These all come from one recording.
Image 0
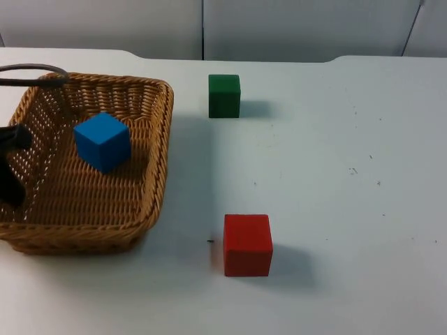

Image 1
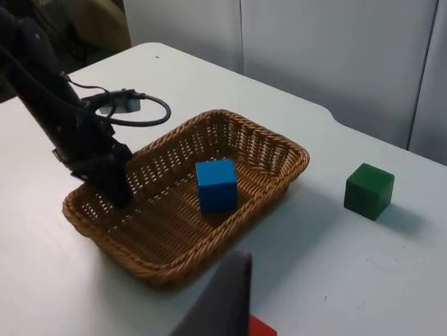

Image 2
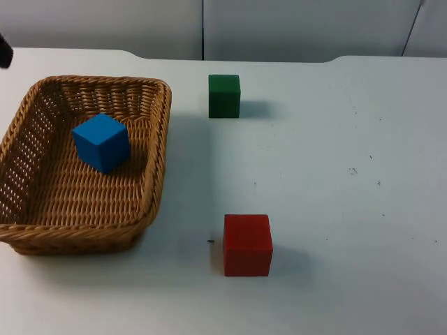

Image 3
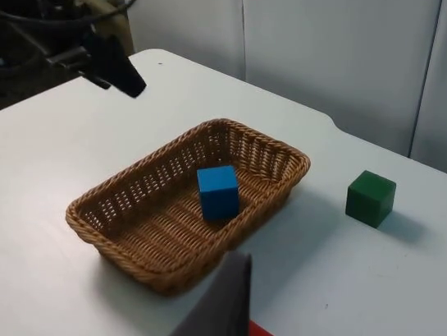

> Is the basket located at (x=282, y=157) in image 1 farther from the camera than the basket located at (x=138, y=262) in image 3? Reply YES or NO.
YES
